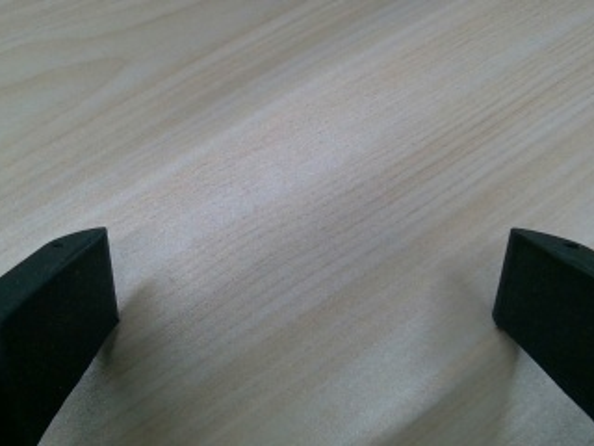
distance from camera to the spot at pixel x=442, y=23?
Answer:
About 20.0 cm.
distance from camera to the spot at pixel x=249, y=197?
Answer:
About 14.7 cm.
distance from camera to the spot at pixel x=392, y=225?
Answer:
About 14.5 cm.
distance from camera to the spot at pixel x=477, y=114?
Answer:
About 17.3 cm.
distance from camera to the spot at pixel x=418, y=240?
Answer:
About 14.3 cm.
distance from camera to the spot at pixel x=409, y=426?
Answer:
About 11.5 cm.
